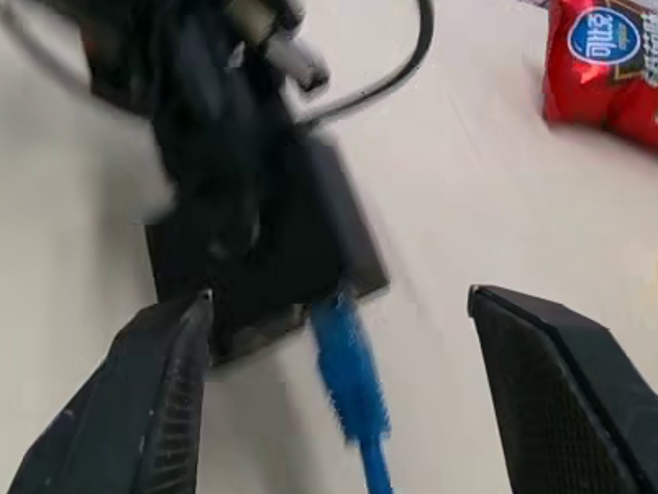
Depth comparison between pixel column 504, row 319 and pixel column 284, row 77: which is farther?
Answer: pixel column 284, row 77
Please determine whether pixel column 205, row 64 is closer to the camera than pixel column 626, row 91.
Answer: yes
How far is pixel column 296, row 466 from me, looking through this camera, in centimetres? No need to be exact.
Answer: about 21 centimeters
